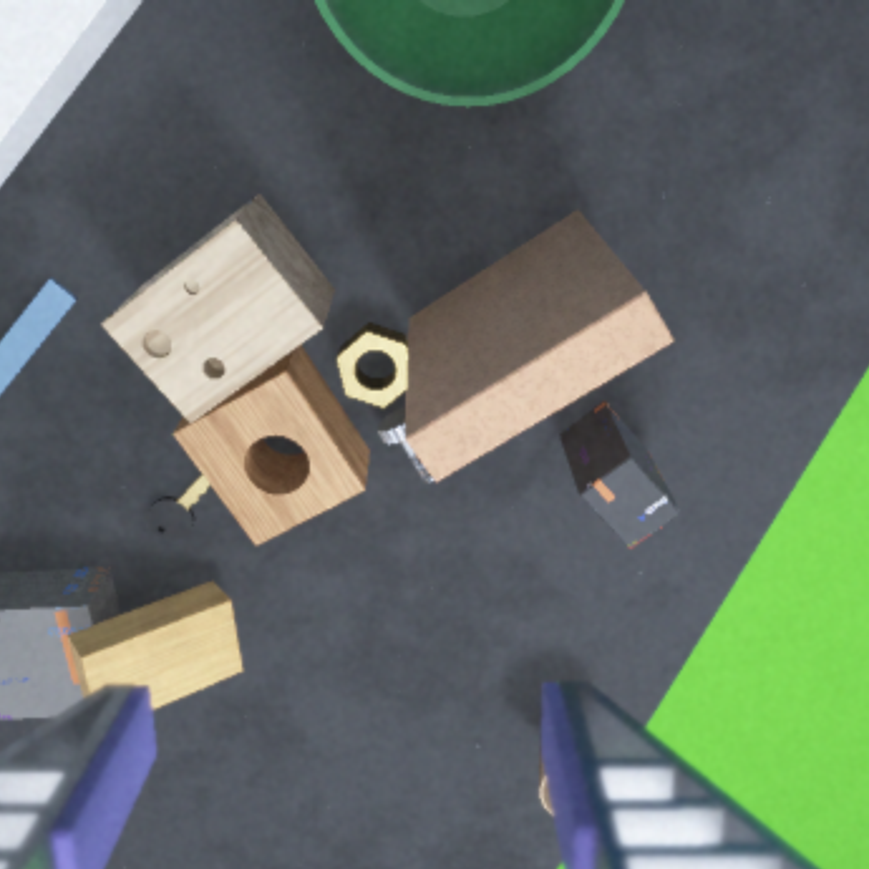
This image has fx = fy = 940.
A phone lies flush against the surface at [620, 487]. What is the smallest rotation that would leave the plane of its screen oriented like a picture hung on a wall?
89 deg.
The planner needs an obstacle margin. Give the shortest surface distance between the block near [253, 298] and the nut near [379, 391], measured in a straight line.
2.1 cm.
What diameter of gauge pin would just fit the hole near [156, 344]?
1.2 cm.
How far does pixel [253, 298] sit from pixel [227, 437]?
7.2 cm.
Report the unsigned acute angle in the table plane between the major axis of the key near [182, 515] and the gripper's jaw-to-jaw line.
37 deg.
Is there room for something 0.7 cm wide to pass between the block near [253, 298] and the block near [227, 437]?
No.
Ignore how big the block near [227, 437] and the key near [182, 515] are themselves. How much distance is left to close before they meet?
0.5 cm.
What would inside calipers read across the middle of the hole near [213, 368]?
1.0 cm.
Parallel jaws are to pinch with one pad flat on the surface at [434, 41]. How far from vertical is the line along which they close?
43 deg.
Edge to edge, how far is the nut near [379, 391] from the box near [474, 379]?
0.6 cm.
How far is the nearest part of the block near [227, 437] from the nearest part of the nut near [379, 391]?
1.0 cm.
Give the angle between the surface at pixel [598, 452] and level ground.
90 deg.
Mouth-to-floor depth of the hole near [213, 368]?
1.3 cm.
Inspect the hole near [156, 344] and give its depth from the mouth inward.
0.6 cm.
